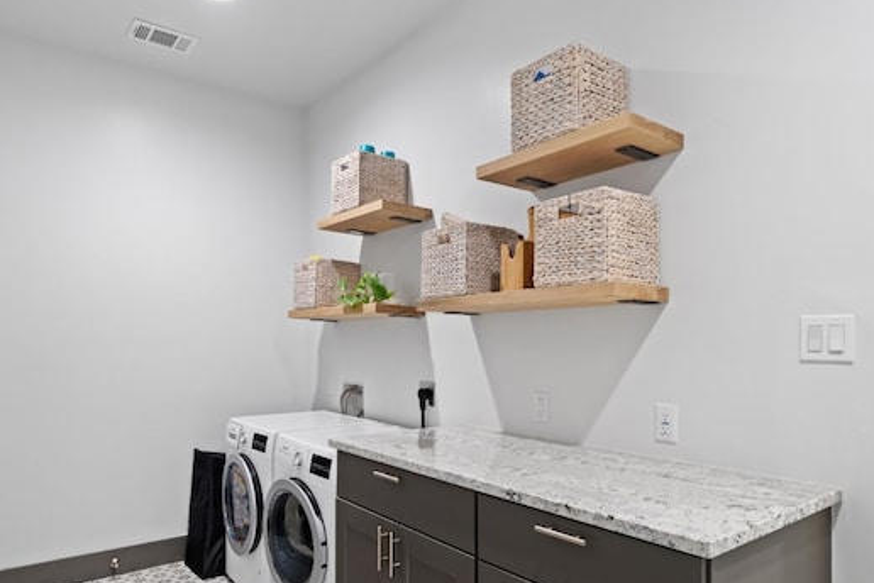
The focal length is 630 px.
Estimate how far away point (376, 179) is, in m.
2.979
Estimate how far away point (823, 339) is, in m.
1.580
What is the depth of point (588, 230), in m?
1.842
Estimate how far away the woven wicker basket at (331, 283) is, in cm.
324.8
